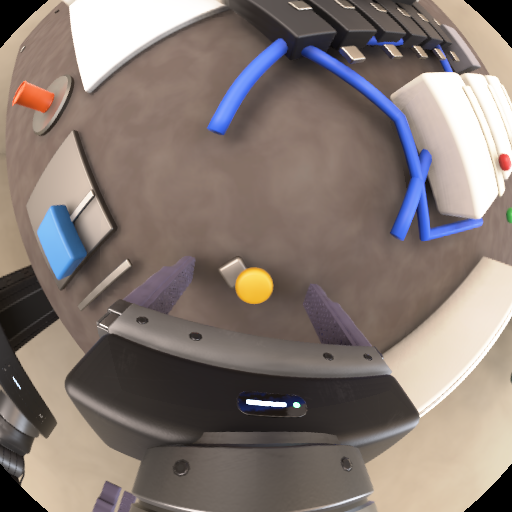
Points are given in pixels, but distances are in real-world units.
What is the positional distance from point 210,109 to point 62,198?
21.0 centimetres

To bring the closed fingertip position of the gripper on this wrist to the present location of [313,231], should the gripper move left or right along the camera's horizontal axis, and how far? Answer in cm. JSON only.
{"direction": "right", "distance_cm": 6.0}

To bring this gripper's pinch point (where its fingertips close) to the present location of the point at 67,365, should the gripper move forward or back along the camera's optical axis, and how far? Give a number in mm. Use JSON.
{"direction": "forward", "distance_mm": 657}

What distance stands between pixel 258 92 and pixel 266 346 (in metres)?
0.214

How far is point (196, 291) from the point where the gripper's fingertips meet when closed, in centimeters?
6.1

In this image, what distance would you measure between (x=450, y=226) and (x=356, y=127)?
156 mm

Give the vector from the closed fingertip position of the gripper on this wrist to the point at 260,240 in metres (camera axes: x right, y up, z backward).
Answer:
(0.009, 0.040, -0.004)

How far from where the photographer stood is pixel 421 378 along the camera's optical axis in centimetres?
15.0

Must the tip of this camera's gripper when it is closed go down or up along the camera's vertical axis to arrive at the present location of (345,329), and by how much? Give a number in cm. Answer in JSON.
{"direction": "down", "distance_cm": 2.2}

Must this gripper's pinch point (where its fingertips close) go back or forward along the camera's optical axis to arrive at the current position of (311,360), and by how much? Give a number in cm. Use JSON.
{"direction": "back", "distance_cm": 12.1}

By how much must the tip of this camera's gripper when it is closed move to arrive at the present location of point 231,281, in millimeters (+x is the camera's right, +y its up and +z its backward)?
(-19, 1, -3)

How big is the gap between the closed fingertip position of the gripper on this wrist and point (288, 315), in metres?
0.061

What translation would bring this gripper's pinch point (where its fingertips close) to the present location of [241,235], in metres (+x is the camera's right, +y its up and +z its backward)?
(-0.009, 0.044, -0.002)

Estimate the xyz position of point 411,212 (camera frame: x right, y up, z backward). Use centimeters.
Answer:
(14.5, 4.1, -14.3)

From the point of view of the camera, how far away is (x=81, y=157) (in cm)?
14.8

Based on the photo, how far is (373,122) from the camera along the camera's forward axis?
0.158 meters

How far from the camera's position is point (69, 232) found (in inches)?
5.97

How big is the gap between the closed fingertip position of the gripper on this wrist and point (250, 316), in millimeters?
46

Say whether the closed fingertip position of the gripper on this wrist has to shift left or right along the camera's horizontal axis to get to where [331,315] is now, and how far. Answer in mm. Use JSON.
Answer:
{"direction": "right", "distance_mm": 58}

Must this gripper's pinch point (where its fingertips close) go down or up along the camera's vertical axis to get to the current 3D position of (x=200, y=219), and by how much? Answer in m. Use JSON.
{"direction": "up", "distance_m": 0.060}
